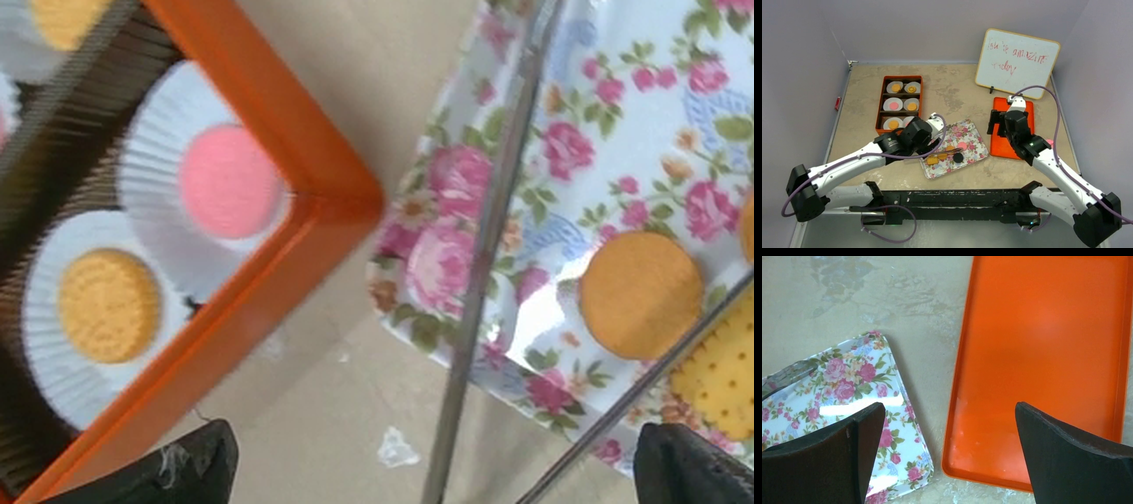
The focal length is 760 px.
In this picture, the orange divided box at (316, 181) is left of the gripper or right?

left

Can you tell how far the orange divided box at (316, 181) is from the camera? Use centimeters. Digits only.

24.2

